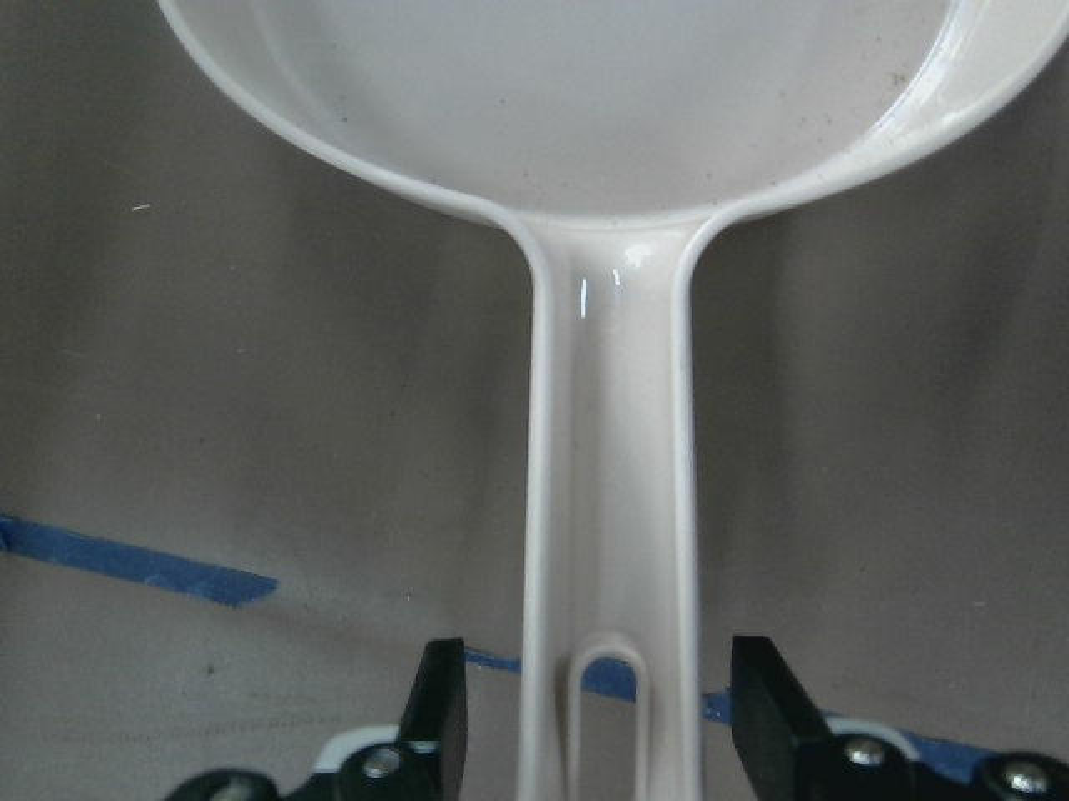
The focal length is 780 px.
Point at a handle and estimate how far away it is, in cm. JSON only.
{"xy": [610, 479], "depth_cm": 13.9}
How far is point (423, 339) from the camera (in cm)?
21.4
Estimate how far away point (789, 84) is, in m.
0.204
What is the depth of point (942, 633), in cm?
20.8
